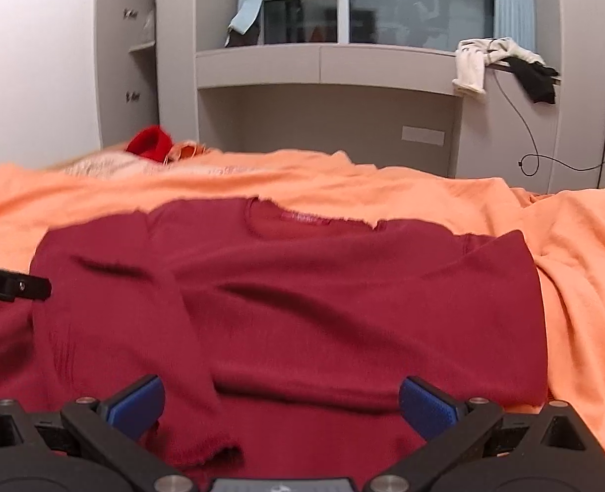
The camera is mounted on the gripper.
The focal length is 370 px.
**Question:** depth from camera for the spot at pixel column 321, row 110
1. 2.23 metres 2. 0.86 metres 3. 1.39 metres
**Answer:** 1

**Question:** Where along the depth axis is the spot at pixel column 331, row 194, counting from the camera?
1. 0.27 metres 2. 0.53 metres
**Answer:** 2

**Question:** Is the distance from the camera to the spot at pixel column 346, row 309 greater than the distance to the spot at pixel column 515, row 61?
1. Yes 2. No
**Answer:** 2

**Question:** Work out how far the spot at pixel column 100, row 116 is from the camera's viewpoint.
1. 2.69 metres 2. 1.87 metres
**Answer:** 2

